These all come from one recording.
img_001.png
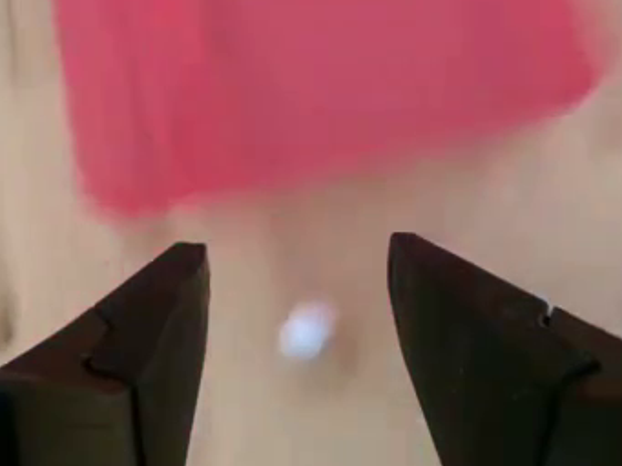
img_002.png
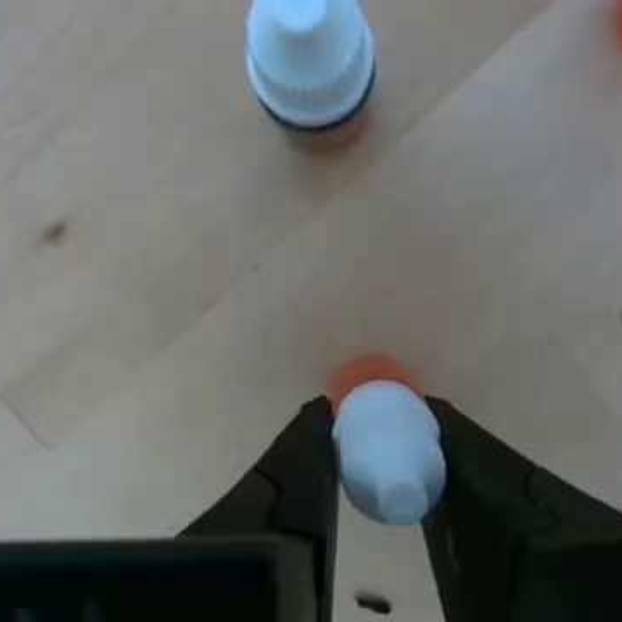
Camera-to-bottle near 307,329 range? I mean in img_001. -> around 10.0 in
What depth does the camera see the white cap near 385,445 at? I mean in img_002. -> around 3.1 in
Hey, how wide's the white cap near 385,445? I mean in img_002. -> around 0.6 in
